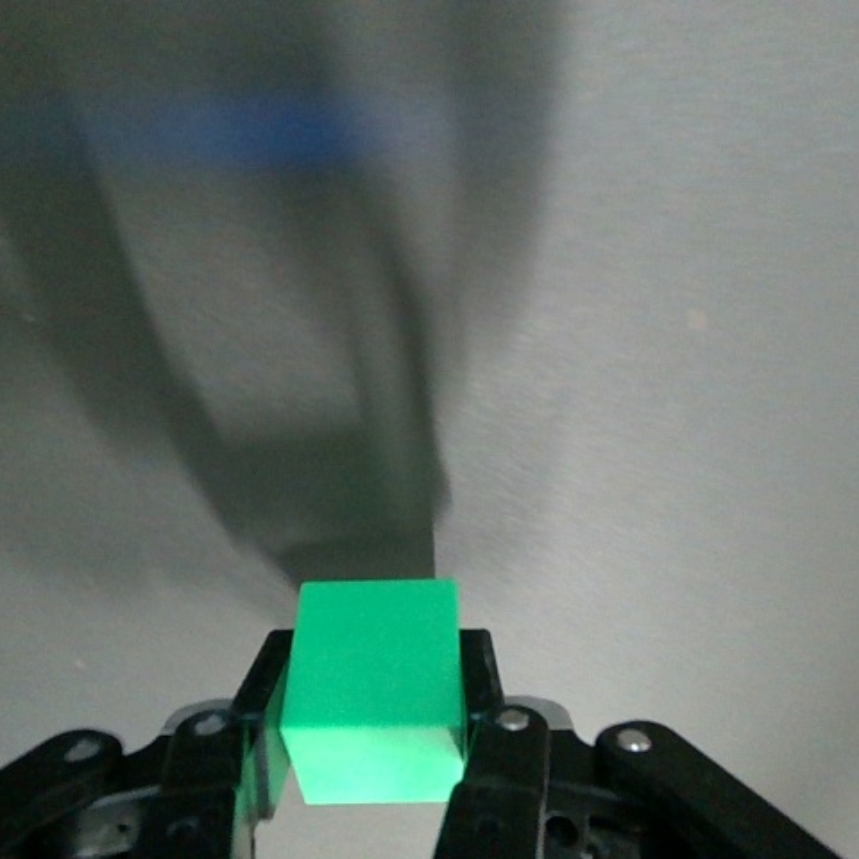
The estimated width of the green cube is 3.4 centimetres.
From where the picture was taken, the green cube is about 13.1 centimetres away.
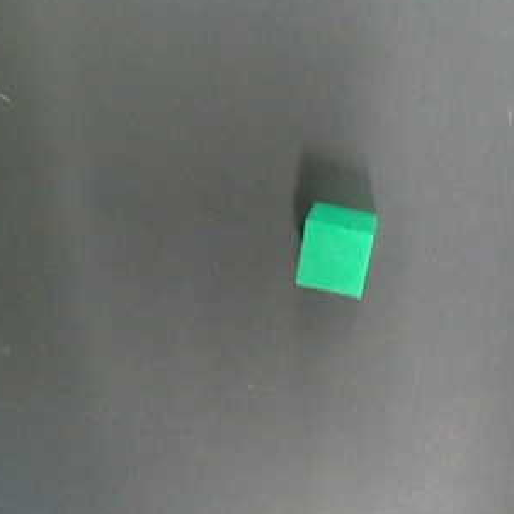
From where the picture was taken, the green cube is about 33.2 centimetres away.
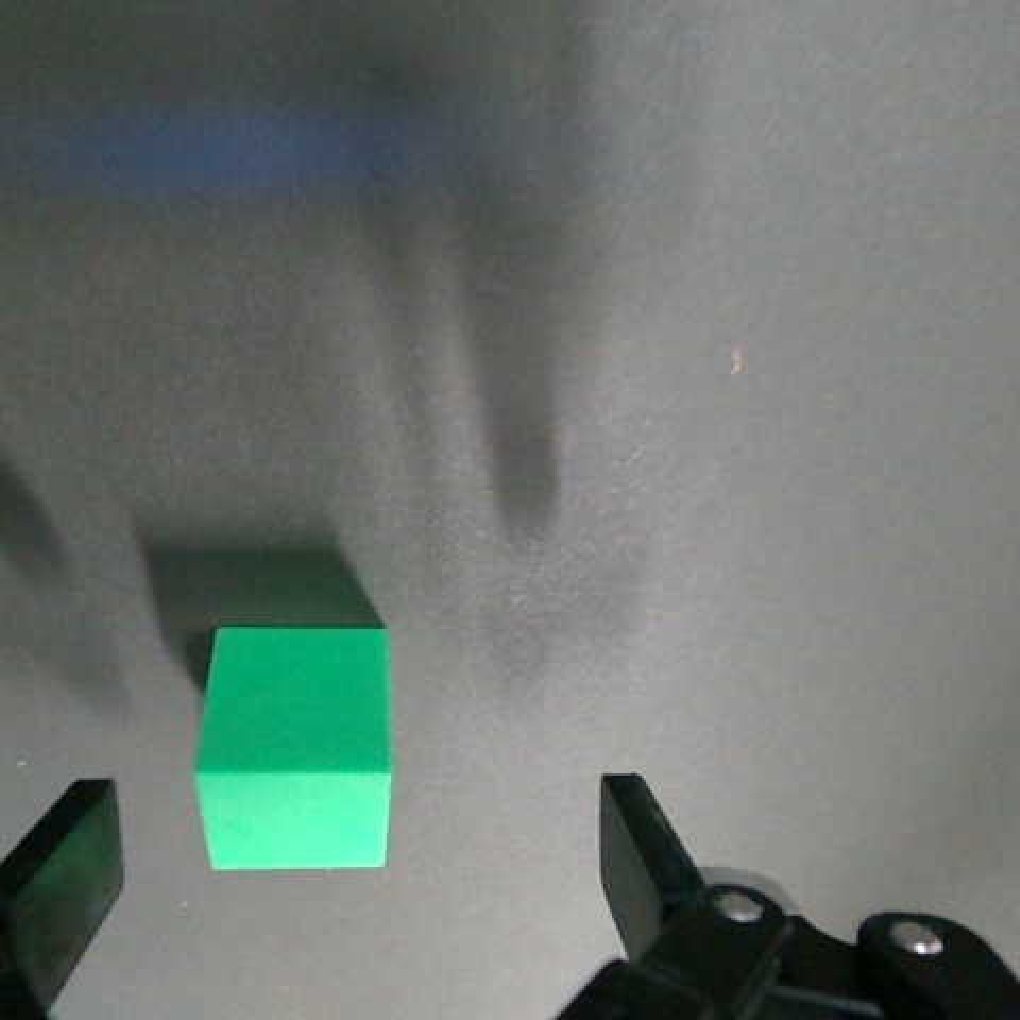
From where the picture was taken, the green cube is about 14.8 centimetres away.
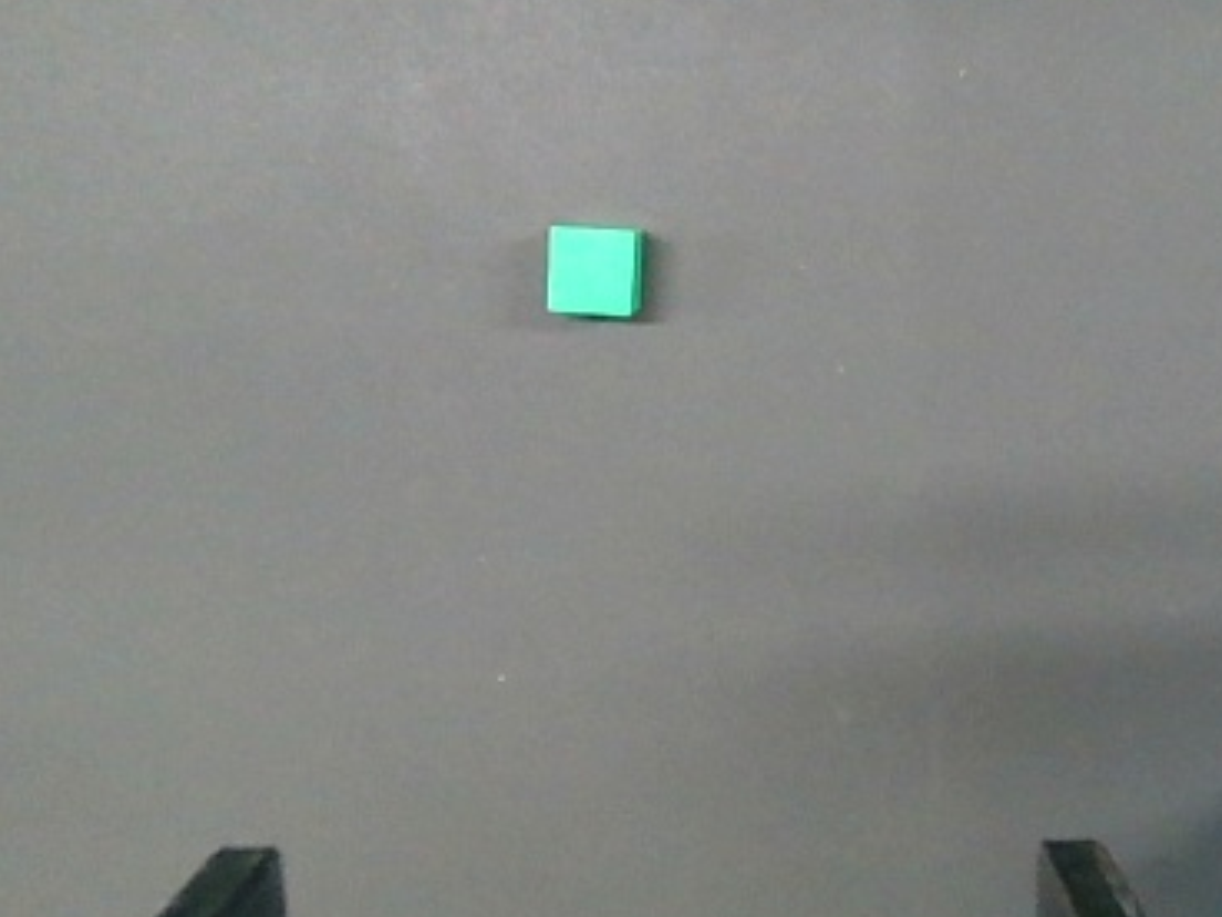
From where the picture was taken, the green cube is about 54.4 centimetres away.
